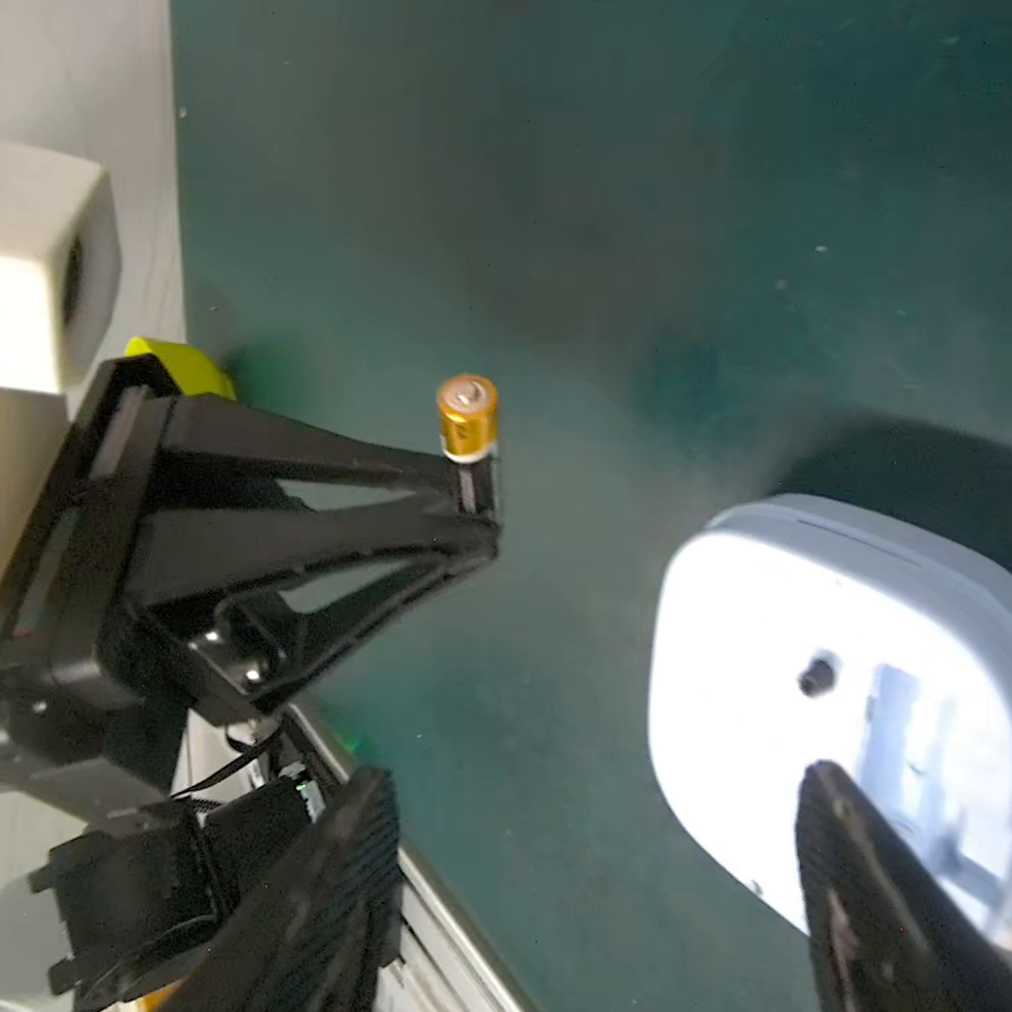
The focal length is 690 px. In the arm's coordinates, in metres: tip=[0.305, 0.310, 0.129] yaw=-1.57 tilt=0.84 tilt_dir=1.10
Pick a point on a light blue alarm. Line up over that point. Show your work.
Light blue alarm: at (844, 668)
Where the gripper would land: (840, 635)
Error right in the image ≈ 0.002 m
Error up in the image ≈ -0.006 m
Image right, in the arm's axes = (cos(yaw), sin(yaw)) = (cos(-1.57), sin(-1.57)) = (0.001, -1.000)
Image up, in the arm's axes = (-sin(yaw), cos(yaw)) = (1.000, 0.001)
Move = error right × image right + error up × image up = 0.002 × (0.001, -1.000) + (-0.006) × (1.000, 0.001) = (-0.006, -0.002) m
Goal = tip + move = (0.305, 0.310) + (-0.006, -0.002) = (0.299, 0.308) m
Length of the move = √((-0.006)² + (-0.002)²) = 0.006 m
Already lined up (within 0.02 m)? 0.006 < 0.02, so yes
